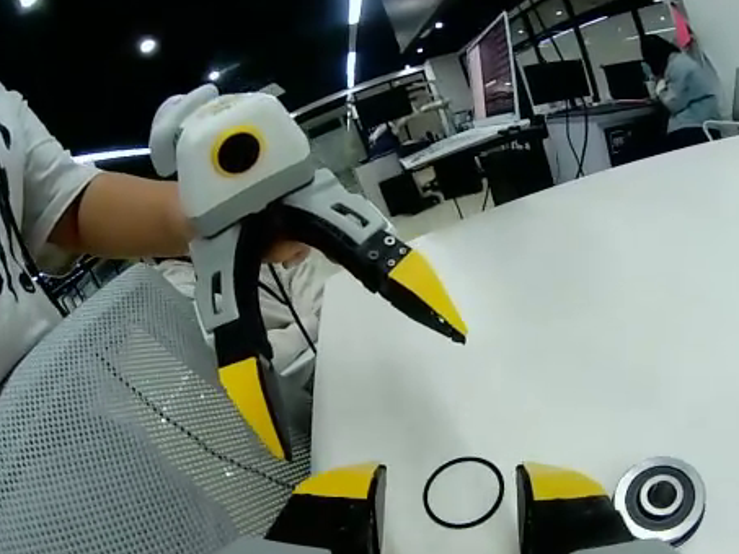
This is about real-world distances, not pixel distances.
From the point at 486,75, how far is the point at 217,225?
0.741 m

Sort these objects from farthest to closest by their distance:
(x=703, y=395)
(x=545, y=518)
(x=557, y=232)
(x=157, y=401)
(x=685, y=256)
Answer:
1. (x=557, y=232)
2. (x=685, y=256)
3. (x=157, y=401)
4. (x=703, y=395)
5. (x=545, y=518)

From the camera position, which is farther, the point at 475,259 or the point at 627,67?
the point at 627,67

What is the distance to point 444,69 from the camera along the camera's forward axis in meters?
4.139

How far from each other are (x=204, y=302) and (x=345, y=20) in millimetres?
4100

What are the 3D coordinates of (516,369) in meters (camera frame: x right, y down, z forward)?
(0.096, 0.061, 0.208)

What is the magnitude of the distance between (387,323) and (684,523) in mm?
298

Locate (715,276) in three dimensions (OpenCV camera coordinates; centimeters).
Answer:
(27.6, -0.8, 17.4)

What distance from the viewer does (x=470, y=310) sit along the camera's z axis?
11.63 inches

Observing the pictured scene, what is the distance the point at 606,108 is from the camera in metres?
1.568

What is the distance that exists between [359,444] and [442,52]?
17.549ft

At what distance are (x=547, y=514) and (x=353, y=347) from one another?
27.0 centimetres

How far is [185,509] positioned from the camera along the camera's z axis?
140 mm

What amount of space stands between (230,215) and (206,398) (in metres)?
0.124

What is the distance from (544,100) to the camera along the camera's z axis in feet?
6.445

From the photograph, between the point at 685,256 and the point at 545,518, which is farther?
the point at 685,256

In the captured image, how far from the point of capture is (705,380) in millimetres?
117

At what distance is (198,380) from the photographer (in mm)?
217

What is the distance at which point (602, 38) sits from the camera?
92.97 inches

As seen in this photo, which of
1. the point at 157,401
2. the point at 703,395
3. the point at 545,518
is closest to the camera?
the point at 545,518

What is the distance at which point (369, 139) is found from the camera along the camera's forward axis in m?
3.541

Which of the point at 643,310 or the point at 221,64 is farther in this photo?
the point at 221,64

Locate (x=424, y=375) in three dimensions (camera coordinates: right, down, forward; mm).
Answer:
(40, 73, 245)
